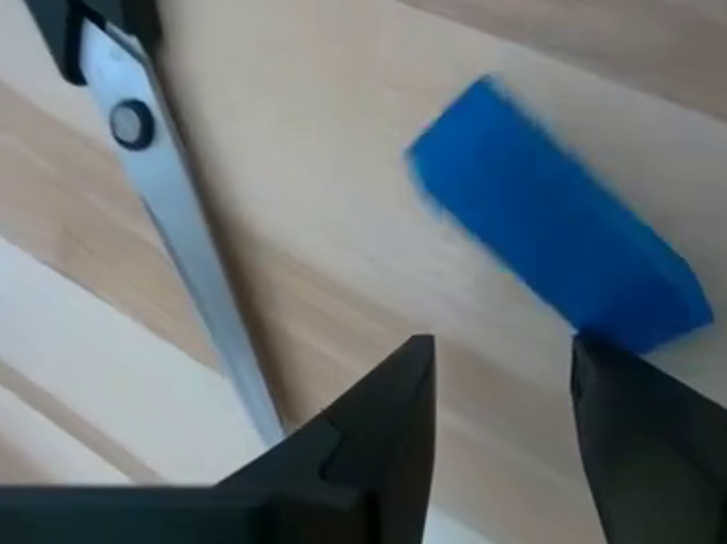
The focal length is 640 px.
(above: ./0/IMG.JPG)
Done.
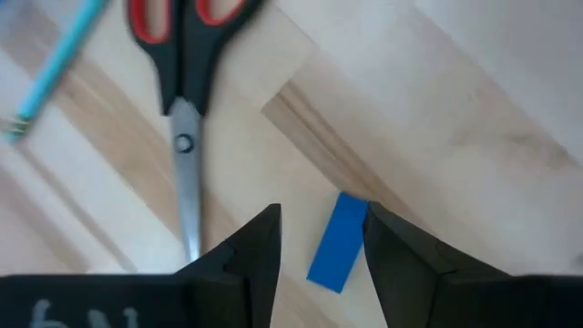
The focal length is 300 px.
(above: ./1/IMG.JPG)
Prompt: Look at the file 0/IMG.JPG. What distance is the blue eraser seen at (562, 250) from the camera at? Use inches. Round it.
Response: 4

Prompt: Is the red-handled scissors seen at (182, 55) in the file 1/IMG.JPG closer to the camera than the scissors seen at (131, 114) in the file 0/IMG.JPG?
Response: No.

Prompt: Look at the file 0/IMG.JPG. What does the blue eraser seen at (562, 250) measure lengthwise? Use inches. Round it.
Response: 2

